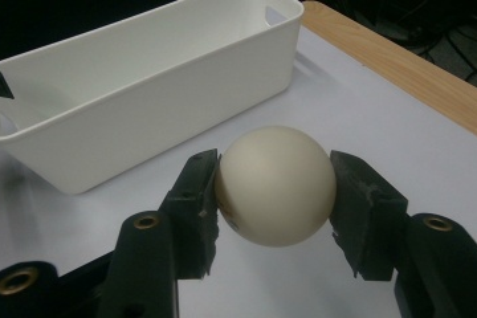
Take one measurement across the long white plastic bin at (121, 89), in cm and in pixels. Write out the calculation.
Physical size ~ 12.6 cm
Edge pixels: (124, 20), (167, 147)
Size in pixels = sqrt((167 - 124)**2 + (147 - 20)**2) = 134 px
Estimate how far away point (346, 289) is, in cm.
21.3
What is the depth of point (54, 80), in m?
0.27
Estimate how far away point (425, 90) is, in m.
0.36
